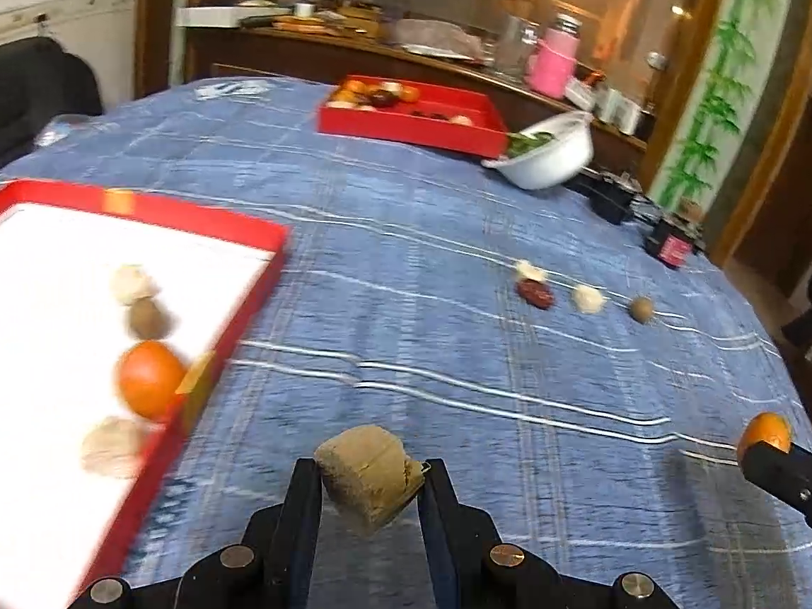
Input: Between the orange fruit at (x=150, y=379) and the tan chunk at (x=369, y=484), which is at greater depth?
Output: orange fruit
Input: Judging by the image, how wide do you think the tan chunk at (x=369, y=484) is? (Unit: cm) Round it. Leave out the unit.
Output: 3
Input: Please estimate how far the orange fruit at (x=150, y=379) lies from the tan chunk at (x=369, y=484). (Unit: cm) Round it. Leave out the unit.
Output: 10
